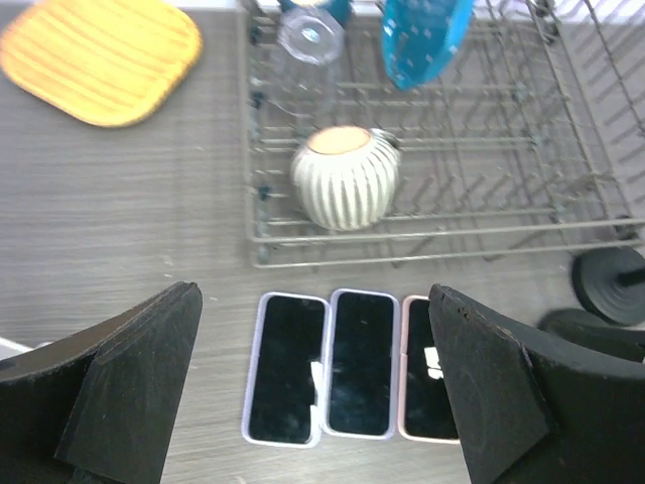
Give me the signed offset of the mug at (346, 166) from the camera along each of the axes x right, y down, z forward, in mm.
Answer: (20, -68, 347)
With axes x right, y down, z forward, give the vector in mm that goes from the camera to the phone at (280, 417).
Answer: (-42, 172, 390)
